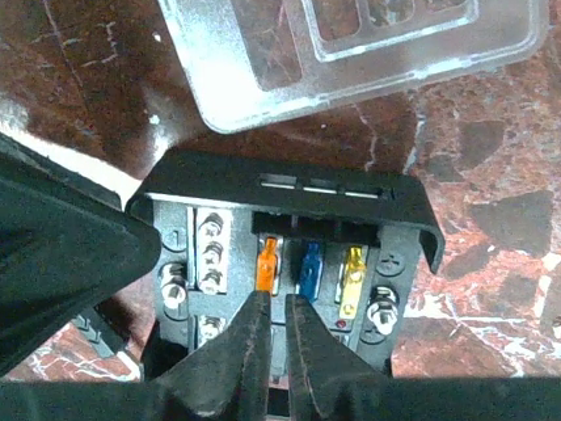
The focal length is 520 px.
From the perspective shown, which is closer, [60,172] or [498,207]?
[60,172]

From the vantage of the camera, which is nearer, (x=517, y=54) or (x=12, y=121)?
(x=517, y=54)

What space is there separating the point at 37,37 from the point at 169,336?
104 millimetres

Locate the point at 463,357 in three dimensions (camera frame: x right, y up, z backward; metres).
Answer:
(0.072, -0.058, -0.198)

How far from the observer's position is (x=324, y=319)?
0.16 meters

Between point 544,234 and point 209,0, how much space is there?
12.8 centimetres

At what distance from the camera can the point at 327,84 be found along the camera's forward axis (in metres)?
0.13

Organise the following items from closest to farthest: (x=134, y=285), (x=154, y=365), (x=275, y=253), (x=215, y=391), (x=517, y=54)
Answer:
(x=215, y=391), (x=517, y=54), (x=275, y=253), (x=154, y=365), (x=134, y=285)

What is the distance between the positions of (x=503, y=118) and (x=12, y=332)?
0.14m

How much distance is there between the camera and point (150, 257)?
14.0 centimetres

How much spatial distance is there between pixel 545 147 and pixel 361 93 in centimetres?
6.5

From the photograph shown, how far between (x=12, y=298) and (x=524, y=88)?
145 mm

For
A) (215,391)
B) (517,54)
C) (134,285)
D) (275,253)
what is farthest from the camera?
(134,285)

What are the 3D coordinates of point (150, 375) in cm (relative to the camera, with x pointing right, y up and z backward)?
(-4.4, -5.5, -16.9)

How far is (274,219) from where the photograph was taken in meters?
0.15

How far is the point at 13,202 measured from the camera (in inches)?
4.09

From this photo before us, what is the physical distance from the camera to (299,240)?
14.8 cm

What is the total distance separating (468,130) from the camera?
15.5 cm

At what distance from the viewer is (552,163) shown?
158 millimetres

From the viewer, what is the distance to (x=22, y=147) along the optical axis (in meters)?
0.14

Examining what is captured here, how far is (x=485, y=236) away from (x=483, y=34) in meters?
0.07

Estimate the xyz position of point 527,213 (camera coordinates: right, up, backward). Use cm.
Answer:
(8.0, -0.1, -16.6)

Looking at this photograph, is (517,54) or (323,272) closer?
(517,54)
